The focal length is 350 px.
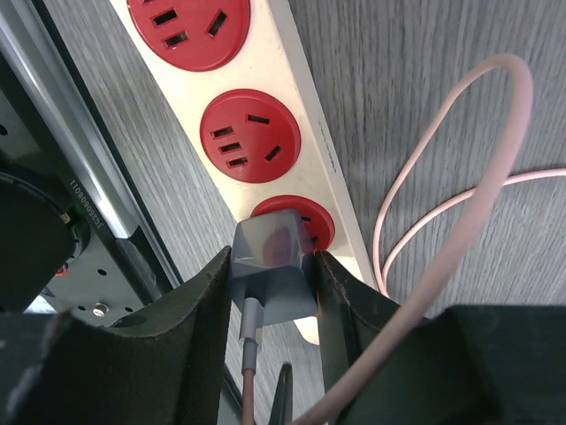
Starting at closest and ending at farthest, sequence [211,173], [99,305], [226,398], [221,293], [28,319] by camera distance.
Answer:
[28,319] < [221,293] < [211,173] < [99,305] < [226,398]

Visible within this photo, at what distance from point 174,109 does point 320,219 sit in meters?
0.07

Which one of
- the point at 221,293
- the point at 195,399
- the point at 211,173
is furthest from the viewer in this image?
the point at 211,173

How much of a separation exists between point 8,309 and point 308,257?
14.2cm

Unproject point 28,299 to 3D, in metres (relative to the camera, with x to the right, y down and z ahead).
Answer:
(-0.125, 0.042, 0.168)

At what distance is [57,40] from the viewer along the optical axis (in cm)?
15.5

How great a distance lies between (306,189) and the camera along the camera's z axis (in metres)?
0.14

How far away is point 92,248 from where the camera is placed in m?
0.21

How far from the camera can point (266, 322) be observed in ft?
0.43

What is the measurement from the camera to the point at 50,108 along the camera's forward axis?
163 mm

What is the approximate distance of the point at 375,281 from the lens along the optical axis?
20.2 centimetres

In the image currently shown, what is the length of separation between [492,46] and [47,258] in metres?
0.22

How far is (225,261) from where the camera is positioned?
12.7cm

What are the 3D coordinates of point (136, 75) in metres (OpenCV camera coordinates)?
(-0.063, -0.059, 0.147)

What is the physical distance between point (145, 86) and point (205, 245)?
96mm

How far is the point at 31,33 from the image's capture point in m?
0.15

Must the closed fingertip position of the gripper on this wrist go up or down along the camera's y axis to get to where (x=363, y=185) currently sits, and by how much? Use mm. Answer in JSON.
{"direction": "up", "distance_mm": 32}

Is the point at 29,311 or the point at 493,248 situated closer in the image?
the point at 493,248

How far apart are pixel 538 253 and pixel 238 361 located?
0.770 ft

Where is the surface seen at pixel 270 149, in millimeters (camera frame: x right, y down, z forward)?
(-5, -23, 124)

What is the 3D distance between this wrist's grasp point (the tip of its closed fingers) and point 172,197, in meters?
0.07

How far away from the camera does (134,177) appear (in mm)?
182

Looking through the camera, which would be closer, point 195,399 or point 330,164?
point 195,399

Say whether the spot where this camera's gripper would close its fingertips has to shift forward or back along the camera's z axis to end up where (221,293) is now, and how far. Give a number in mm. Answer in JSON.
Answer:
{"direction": "back", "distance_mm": 38}

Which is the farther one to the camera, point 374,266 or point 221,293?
point 374,266

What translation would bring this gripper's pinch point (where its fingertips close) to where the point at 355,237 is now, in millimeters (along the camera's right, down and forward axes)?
(38, -7, 18)

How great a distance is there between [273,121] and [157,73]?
4.2cm
